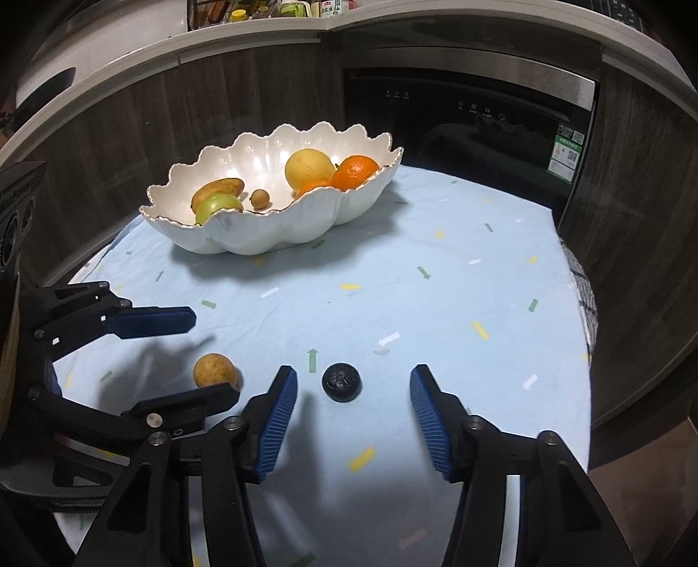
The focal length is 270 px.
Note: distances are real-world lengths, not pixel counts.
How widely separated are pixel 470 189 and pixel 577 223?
185 millimetres

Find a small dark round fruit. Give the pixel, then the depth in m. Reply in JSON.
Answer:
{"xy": [341, 382], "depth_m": 0.135}

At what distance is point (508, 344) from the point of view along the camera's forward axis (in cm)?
15.3

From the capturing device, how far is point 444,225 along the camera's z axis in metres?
0.25

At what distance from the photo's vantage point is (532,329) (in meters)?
0.16

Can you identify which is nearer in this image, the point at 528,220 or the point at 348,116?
the point at 528,220

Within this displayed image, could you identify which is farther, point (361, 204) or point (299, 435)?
point (361, 204)

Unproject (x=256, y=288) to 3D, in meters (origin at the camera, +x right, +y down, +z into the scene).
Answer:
(-0.075, -0.009, 0.200)

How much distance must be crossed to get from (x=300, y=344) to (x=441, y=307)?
0.10 metres

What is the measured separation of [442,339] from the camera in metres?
0.16

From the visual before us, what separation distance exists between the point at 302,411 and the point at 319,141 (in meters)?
0.34

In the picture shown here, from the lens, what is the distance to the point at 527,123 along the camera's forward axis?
0.27 metres

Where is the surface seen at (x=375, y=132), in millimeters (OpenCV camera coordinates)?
(55, -400, 551)

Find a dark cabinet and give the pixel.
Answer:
[632, 196]

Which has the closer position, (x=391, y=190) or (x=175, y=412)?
(x=175, y=412)

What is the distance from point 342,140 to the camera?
1.035 ft

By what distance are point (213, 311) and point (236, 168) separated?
24.7 centimetres

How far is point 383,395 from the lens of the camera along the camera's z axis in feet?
0.45

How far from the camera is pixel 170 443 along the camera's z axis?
0.06 metres
